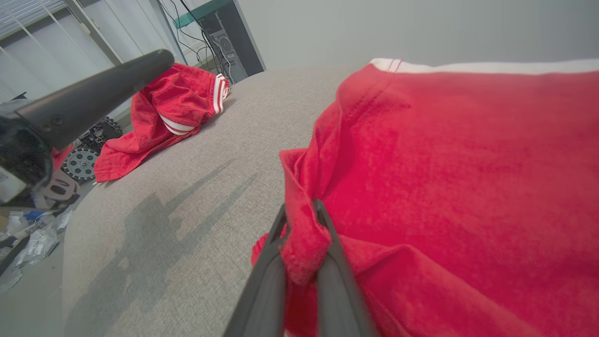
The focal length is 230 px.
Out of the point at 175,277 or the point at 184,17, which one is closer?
the point at 175,277

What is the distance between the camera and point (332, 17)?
23.74 inches

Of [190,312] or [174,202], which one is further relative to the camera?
[174,202]

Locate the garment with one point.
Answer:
(467, 164)

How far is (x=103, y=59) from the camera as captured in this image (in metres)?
1.96

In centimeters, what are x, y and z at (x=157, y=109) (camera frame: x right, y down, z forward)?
(-19.1, -10.5, 30.8)

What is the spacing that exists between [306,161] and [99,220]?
0.32m

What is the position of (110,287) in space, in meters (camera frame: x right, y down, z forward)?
(-0.162, 0.086, 0.193)

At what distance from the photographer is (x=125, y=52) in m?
1.99

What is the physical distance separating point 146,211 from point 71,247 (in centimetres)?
13.5

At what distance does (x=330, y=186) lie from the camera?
0.11m

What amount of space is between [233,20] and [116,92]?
5.437ft

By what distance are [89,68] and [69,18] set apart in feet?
1.23

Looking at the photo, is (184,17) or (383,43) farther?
(184,17)

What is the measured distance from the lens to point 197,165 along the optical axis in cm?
26.3

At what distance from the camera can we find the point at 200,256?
0.17 m

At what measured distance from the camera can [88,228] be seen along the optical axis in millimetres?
288

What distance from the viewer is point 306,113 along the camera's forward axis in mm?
255
